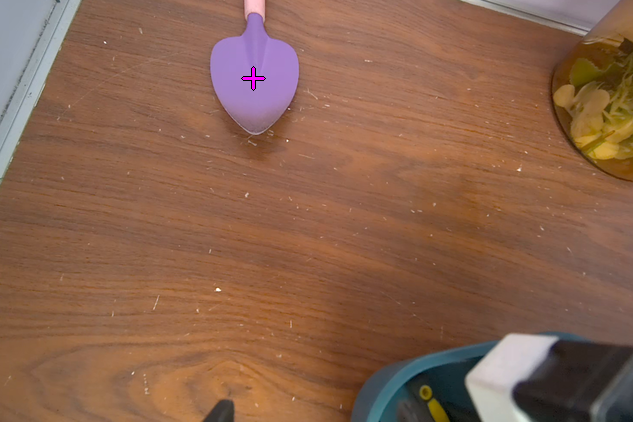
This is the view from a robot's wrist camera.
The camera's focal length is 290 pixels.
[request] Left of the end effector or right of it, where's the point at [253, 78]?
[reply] left
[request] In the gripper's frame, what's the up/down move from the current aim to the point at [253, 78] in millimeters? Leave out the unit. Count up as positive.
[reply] 92
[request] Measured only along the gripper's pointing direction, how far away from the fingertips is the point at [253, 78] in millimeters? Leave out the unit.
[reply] 211
